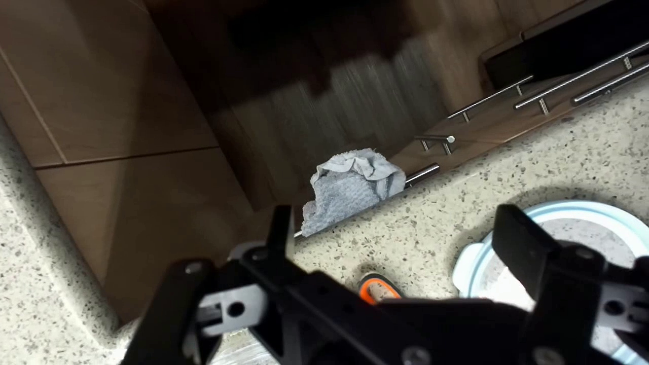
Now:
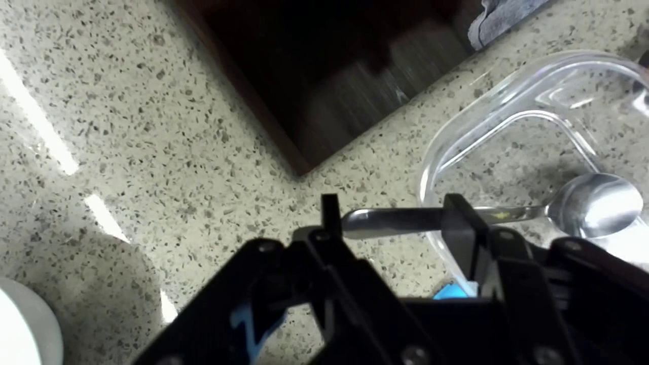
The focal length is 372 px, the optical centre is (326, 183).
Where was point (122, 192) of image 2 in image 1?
out of view
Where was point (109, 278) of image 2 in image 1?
out of view
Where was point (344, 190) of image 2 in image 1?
hidden
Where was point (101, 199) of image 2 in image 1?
out of view
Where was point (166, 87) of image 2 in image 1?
[21, 263]
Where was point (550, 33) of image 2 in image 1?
hidden
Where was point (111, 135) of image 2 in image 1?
out of view
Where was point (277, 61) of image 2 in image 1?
[222, 68]
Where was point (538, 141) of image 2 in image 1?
hidden
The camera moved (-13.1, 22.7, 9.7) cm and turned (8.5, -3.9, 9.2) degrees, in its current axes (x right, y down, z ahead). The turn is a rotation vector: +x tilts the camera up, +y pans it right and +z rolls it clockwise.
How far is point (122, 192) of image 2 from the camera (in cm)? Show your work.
Match in image 1: out of view, so can't triangulate
Estimated depth ≈ 24.3 cm
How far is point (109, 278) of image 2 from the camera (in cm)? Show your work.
Match in image 1: out of view, so can't triangulate
Estimated depth ≈ 24.2 cm
